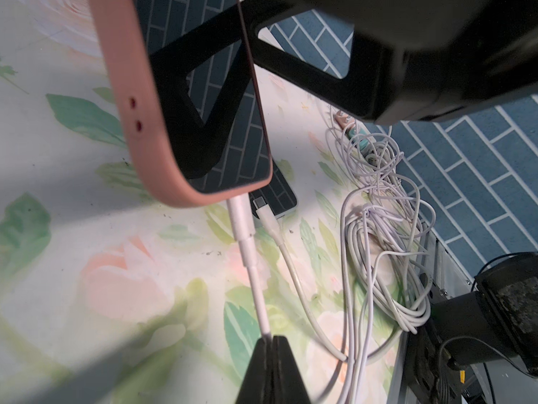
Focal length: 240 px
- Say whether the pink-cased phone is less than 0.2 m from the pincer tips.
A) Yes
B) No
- A)
